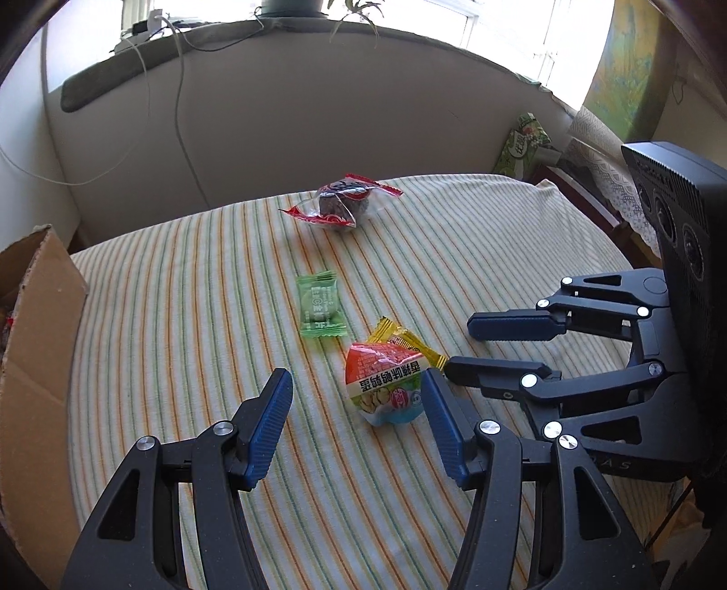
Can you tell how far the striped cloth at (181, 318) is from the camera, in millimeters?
Approximately 141 millimeters

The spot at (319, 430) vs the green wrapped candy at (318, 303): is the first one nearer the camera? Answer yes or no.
Yes

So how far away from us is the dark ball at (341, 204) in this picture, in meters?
Approximately 0.175 meters

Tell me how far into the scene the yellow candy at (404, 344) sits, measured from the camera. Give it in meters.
Approximately 0.138 meters

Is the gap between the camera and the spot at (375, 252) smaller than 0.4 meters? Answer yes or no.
Yes

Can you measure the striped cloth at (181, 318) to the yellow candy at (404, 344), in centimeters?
Approximately 12.8 centimeters

